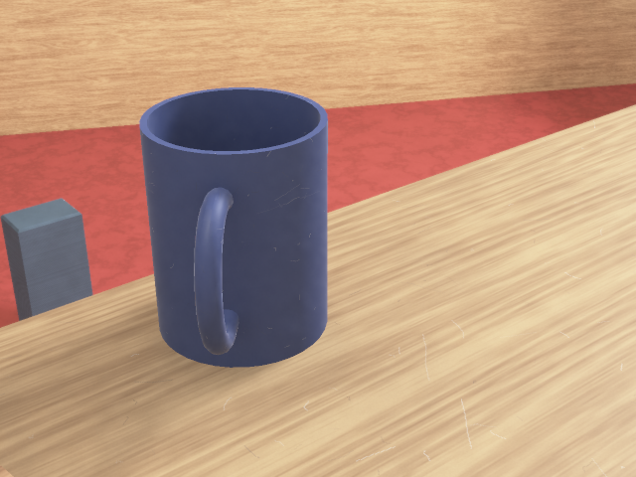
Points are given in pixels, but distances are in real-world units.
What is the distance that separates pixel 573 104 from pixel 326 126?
268.6 cm

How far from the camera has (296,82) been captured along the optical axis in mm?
2825

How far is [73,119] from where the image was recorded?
2.72 meters

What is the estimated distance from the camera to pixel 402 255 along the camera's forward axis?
1.562ft

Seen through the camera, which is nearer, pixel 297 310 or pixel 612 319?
pixel 297 310

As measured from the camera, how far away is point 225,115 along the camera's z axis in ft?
1.36

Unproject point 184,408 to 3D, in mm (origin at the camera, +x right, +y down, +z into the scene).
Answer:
(-53, 67, 367)

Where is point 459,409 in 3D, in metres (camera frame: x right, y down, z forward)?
(0.056, 0.067, 0.366)

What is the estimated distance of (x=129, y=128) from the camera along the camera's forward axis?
274.2 centimetres

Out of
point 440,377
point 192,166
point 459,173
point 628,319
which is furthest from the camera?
point 459,173

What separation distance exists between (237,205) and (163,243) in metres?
0.04

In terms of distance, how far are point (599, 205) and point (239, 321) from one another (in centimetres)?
24.7

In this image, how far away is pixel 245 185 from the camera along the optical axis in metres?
0.35

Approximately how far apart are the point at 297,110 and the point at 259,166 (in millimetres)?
62

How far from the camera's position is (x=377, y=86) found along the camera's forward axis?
2890mm

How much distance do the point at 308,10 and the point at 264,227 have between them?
8.067 ft

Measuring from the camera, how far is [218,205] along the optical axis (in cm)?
33.8

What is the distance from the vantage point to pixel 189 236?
14.41 inches

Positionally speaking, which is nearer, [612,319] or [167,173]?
[167,173]

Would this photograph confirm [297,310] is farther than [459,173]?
No

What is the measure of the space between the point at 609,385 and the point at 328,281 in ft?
0.46

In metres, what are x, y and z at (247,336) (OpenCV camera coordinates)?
(-0.029, 0.040, 0.384)

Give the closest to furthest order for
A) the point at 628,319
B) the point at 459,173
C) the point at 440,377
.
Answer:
the point at 440,377
the point at 628,319
the point at 459,173
